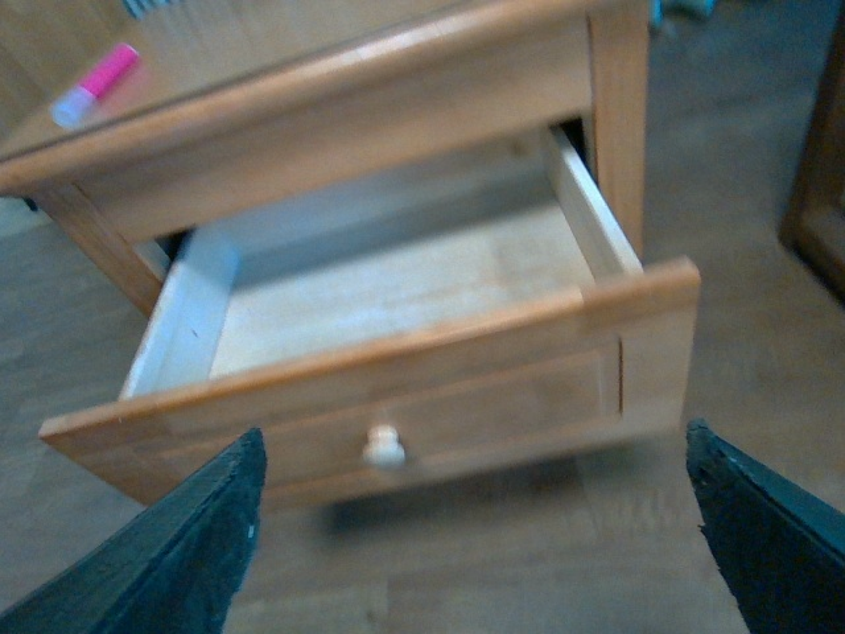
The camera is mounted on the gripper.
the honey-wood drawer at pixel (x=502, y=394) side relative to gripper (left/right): right
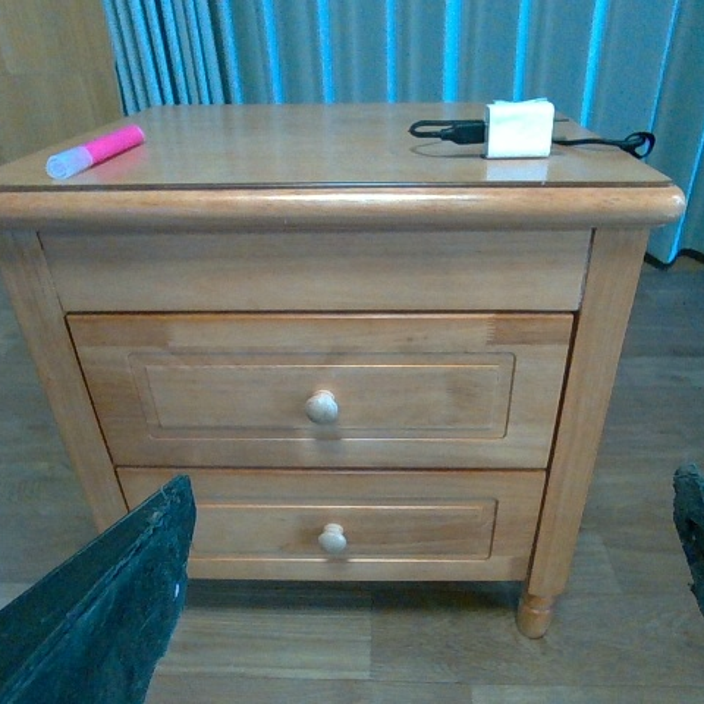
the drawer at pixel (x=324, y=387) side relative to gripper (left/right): left
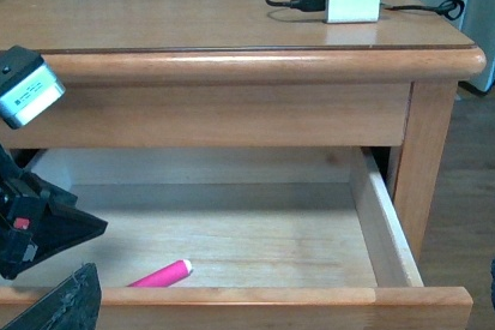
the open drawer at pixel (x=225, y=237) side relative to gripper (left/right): left
